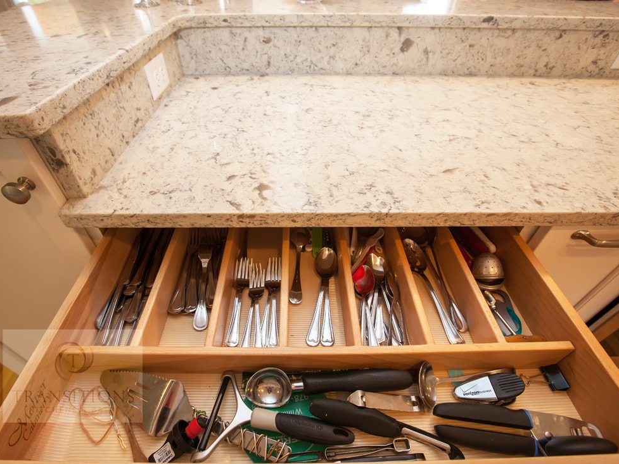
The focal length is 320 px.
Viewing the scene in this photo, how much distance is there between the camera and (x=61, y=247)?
2.31ft

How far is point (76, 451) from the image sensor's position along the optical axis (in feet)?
1.72

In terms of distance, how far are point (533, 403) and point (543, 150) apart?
1.84 feet

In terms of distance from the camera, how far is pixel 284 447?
1.73 feet

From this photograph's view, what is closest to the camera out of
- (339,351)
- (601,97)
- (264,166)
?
(339,351)

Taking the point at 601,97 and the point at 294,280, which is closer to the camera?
the point at 294,280

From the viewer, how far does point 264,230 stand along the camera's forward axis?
975 mm

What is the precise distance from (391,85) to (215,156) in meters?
0.68

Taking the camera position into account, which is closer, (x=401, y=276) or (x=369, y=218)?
(x=369, y=218)

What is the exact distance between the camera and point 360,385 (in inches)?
23.2

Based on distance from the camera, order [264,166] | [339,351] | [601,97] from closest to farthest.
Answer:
[339,351]
[264,166]
[601,97]

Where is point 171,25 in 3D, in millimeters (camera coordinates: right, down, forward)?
(-421, -628, 964)

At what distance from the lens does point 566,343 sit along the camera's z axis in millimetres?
619

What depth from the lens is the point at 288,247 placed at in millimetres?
774

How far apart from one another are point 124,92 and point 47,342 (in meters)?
0.58

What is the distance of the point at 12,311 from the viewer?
35.3 inches

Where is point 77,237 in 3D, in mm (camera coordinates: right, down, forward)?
(-504, 12, 680)

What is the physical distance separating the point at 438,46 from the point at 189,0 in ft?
2.85

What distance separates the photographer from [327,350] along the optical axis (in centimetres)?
59

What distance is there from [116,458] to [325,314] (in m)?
0.46

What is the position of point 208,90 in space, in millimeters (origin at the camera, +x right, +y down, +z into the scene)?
(-328, -458, 1033)

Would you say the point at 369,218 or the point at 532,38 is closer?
the point at 369,218

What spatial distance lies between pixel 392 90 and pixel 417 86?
0.10 metres
